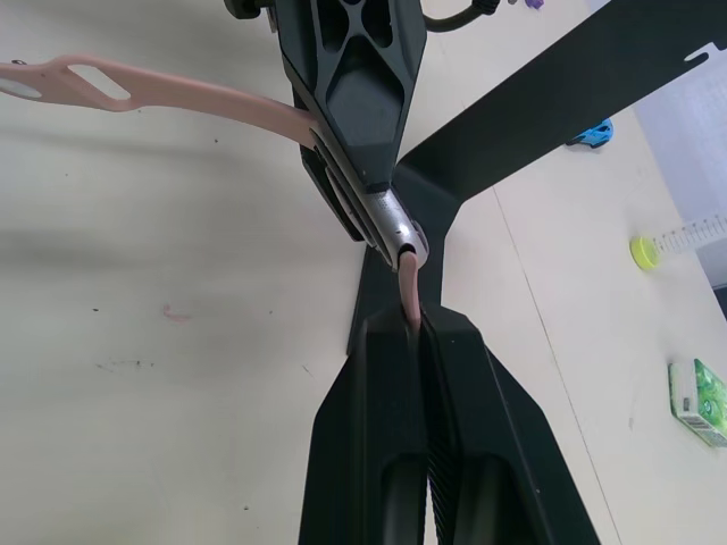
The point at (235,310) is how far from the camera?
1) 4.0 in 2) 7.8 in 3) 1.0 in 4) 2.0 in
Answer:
2)
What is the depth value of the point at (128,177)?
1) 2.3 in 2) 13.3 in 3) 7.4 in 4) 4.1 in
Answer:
3)
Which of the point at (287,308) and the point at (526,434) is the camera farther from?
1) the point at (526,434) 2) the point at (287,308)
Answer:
2)
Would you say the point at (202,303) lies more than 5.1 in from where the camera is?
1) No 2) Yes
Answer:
2)
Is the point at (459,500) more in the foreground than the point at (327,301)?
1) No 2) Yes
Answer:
2)
